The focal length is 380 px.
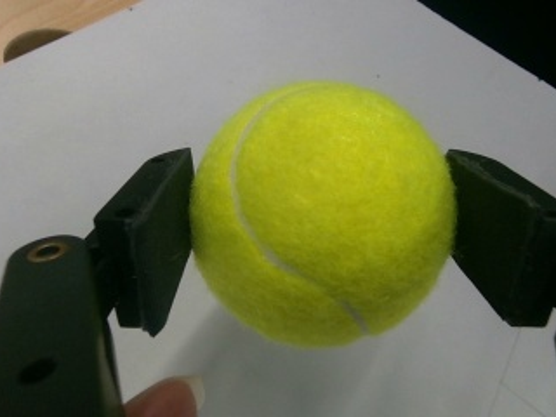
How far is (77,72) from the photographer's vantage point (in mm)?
217

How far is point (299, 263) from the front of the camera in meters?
0.09

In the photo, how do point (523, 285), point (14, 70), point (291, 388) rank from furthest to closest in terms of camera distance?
point (14, 70) → point (291, 388) → point (523, 285)

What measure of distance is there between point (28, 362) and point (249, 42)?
244 millimetres

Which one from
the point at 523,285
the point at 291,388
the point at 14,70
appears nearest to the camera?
the point at 523,285

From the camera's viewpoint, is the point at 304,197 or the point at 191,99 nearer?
the point at 304,197

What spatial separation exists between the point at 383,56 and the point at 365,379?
0.736 feet

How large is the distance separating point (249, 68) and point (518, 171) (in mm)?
191

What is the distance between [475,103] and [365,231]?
0.787 feet

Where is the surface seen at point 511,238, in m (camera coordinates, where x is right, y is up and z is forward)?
(0.052, -0.007, 0.081)

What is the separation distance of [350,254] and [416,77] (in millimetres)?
233

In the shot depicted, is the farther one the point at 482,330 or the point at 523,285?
the point at 482,330

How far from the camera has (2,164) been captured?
0.595 feet

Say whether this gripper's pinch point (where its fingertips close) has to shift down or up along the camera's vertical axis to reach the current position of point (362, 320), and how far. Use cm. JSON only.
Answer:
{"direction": "down", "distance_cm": 3.2}

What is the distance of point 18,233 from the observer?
0.547 feet

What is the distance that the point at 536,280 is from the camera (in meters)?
0.08

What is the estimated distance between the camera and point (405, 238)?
8.6cm

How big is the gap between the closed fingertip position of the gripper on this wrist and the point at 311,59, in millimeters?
182

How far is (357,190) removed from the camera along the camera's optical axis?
0.09m

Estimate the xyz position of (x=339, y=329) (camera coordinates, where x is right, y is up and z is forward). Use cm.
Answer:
(1.5, -2.9, 9.1)

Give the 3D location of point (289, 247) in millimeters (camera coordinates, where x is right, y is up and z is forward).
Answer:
(3, -9, 86)

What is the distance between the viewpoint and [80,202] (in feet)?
0.59

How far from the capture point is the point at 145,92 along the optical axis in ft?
0.71

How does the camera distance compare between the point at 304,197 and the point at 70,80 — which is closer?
the point at 304,197

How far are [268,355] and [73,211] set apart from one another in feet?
0.36

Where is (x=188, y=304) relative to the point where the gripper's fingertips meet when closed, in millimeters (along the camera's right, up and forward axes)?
(-48, -46, 57)

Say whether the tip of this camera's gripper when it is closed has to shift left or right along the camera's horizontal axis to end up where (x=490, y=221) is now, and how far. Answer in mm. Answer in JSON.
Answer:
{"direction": "right", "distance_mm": 42}
